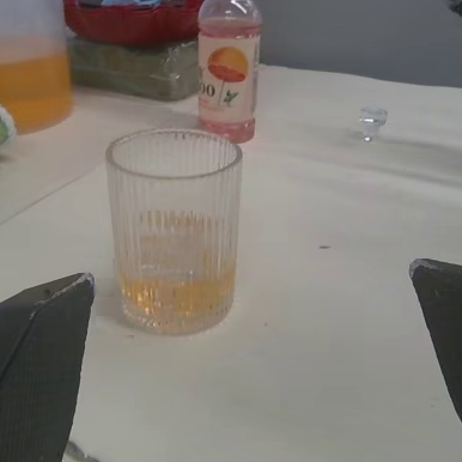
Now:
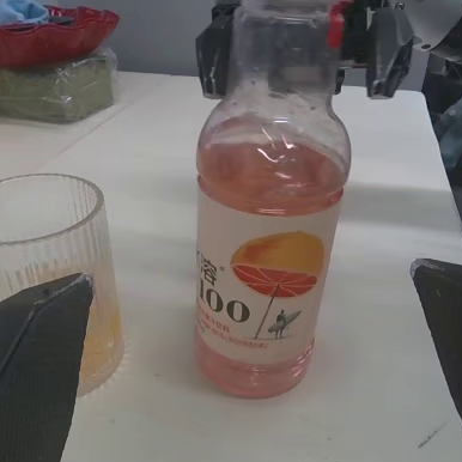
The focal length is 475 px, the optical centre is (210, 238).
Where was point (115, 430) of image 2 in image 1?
[224, 366]
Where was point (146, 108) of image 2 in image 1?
hidden
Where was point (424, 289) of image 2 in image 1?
on the gripper
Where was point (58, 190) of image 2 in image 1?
[190, 146]
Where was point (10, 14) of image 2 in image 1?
out of view
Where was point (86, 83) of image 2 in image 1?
[192, 64]
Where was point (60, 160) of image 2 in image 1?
hidden
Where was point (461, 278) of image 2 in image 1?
on the gripper
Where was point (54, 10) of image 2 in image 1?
out of view
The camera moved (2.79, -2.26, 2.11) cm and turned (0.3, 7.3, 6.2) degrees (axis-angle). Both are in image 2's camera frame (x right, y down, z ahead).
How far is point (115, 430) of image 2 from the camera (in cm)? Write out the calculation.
Same point in image 1: (224, 366)
Lens distortion: small
Corrected for the turn = (224, 366) rotated by (-0.3, -7.3, -6.2) degrees = (177, 370)
Disparity in x = 177 − 115 = 62 px
Pixels from centre = 177 − 210 = -33 px
Depth = (focal length × move right − pixels from centre × move ahead) ÷ disparity = (475 × 2.79 − (-33) × 2.11) ÷ 62 = (1325.25 − (-69.63)) ÷ 62 = 1394.88 ÷ 62 = 22.5 cm
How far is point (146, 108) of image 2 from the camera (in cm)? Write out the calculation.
Same point in image 1: hidden, so can't triangulate
Estimated depth ≈ 64.9 cm
